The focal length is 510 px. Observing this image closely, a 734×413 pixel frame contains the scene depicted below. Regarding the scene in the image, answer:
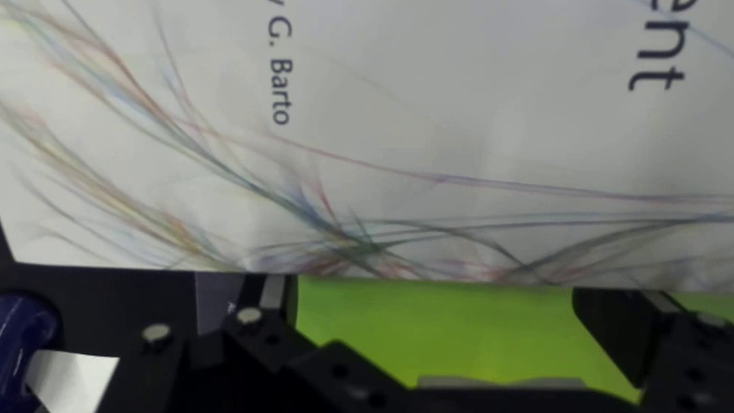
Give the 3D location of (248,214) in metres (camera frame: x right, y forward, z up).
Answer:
(-0.040, 0.171, -0.003)

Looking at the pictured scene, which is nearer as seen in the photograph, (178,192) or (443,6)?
(443,6)

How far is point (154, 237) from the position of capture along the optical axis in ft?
0.582

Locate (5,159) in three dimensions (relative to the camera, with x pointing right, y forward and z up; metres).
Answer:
(-0.124, 0.167, 0.016)

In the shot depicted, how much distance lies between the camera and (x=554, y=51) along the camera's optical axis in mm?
144

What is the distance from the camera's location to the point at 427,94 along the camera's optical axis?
0.494ft

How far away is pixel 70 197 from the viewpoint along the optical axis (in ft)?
0.565

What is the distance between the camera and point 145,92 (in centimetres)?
15.4

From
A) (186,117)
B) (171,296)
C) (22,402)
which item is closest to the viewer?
(186,117)

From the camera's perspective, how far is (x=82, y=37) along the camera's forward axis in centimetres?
14.8

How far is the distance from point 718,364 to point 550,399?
0.043 meters

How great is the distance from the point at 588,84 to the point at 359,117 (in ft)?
0.214

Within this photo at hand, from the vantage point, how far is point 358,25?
143 millimetres

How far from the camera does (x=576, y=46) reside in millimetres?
144

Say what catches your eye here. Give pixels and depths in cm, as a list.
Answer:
- blue clamp (7, 373): 22.2 cm
- white book (386, 97): 15.1 cm

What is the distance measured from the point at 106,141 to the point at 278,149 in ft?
0.188

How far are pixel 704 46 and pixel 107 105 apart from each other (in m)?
0.173

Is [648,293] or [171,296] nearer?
[648,293]
